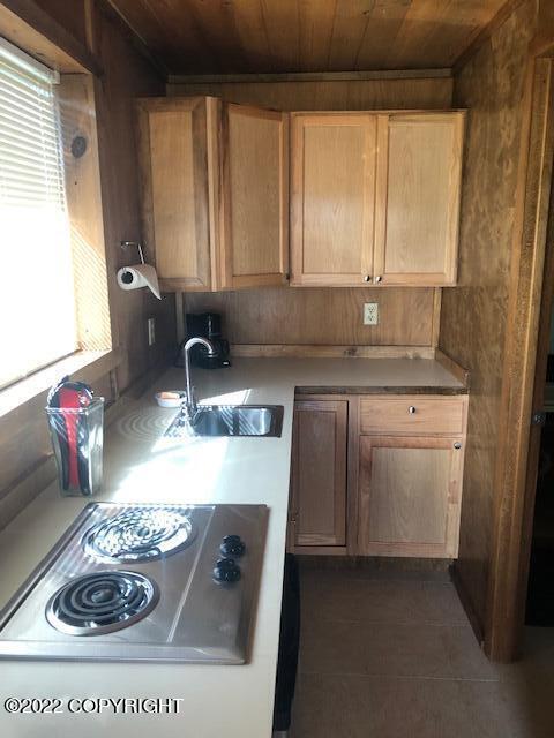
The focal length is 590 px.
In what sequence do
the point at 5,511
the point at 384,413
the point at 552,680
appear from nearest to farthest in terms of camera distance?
the point at 5,511 → the point at 552,680 → the point at 384,413

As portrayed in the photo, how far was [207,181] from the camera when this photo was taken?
7.69ft

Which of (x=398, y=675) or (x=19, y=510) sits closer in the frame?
(x=19, y=510)

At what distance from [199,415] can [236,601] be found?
1282mm

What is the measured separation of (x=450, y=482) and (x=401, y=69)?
190 cm

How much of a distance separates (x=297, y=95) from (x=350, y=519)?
200cm

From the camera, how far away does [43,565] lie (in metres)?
1.14

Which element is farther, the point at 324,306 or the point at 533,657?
the point at 324,306

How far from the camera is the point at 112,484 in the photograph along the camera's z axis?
152 centimetres

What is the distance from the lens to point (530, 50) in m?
1.76

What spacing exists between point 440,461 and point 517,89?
146 cm

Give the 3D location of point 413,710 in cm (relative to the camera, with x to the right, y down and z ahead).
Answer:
(45, 111, 192)

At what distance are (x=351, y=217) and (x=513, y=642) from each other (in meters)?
1.82

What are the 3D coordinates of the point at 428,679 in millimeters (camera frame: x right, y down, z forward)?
(529, 1084, 2051)

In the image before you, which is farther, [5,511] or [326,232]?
[326,232]

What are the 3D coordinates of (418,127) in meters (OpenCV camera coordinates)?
(0.61, -1.04, 2.52)

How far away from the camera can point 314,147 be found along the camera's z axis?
2578mm

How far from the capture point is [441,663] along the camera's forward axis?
212 centimetres

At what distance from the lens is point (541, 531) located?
2.71 metres

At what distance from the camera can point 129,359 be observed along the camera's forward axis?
227cm

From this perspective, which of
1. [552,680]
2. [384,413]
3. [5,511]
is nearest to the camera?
[5,511]

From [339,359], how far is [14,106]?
188cm

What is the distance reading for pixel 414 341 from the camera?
299cm
